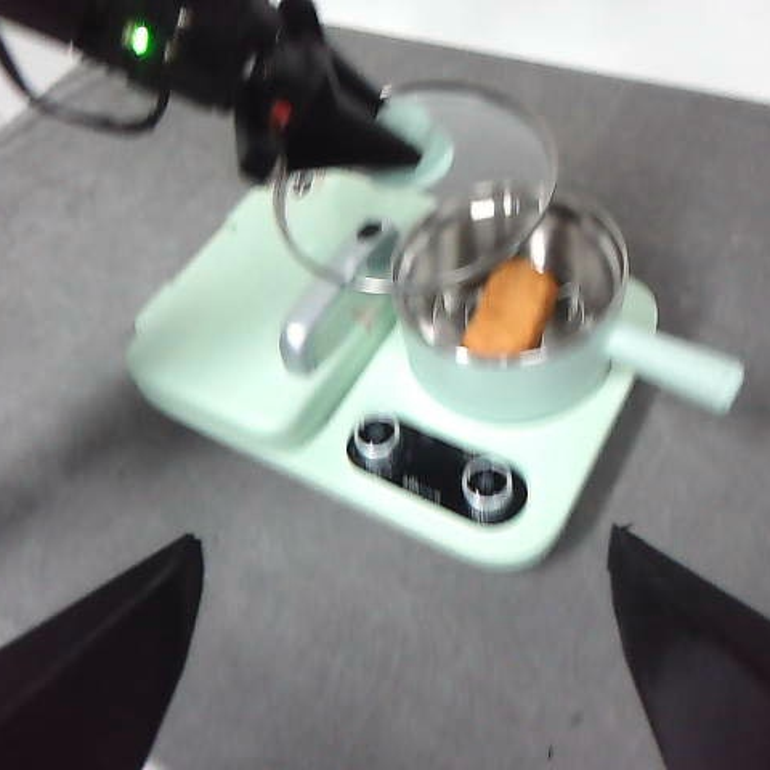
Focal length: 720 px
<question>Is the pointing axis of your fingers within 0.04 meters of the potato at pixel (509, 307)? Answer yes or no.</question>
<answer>no</answer>
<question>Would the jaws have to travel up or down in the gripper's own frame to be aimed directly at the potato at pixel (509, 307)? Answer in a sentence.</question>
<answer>In the tool frame, pointing straight at the potato at pixel (509, 307) requires the gripper to move down.</answer>
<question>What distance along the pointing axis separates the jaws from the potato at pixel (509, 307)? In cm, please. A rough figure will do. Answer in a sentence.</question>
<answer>Along where the gripper points, the separation between its tips and the potato at pixel (509, 307) is 35 centimeters.</answer>
